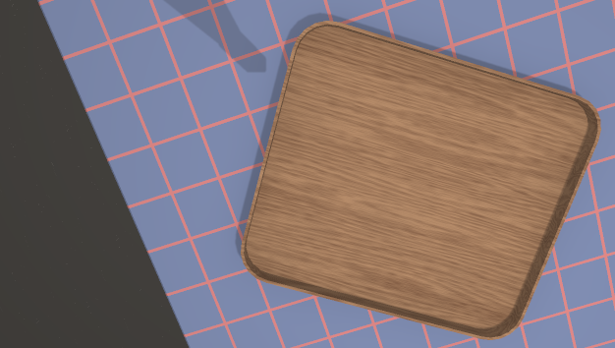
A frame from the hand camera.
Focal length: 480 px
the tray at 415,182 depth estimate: 399 mm
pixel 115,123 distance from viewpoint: 400 mm
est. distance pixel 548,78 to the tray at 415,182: 133 mm
